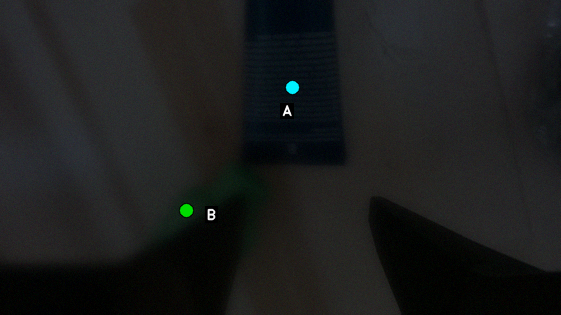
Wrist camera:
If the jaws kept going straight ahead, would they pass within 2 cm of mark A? no
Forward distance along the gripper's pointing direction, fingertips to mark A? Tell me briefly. 1.2 cm or so.
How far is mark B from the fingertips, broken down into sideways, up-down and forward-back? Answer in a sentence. That's 4.9 cm to the left, 0.4 cm down and 0.5 cm forward.
